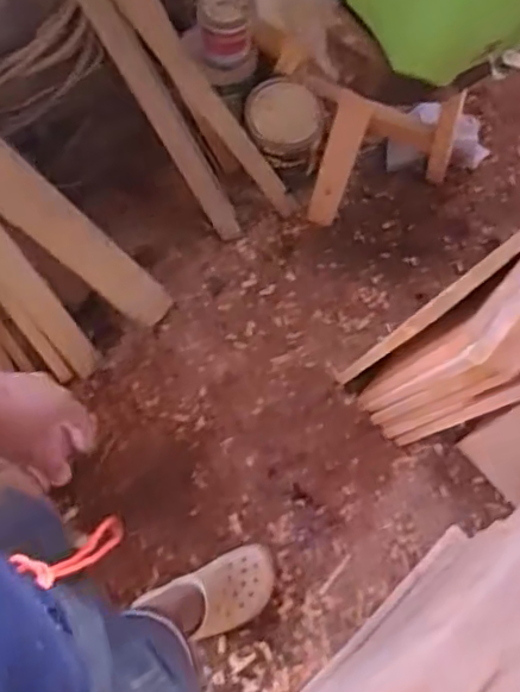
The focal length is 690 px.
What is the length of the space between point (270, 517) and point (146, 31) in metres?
0.922

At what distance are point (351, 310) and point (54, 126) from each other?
794mm

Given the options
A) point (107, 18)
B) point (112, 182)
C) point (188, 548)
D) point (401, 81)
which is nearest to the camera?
point (401, 81)

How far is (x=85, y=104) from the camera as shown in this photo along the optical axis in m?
1.520

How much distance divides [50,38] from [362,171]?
0.715 metres

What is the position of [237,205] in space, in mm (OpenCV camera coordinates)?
(-49, -310, 1481)

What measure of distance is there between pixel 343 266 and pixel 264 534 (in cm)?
57.2

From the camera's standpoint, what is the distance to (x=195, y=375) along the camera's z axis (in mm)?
1393

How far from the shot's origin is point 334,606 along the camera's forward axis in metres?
1.287

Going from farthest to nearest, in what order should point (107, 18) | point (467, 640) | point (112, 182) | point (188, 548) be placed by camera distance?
point (112, 182) > point (188, 548) > point (107, 18) > point (467, 640)

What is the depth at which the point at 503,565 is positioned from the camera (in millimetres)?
758

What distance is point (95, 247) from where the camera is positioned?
1.279 meters

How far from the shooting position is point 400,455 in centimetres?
137.5

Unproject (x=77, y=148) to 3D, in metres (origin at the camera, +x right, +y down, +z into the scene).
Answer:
(-0.415, -0.455, 1.555)

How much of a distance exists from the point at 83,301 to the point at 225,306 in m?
0.288

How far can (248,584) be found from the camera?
4.136 feet

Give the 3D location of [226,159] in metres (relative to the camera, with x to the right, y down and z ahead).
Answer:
(-0.069, -0.391, 1.408)

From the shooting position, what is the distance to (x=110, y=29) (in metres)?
1.205

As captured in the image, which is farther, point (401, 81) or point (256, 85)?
point (256, 85)

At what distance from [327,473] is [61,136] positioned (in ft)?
3.109

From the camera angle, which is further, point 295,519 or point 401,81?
point 295,519

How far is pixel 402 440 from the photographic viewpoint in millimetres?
1356

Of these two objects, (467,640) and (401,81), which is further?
(401,81)
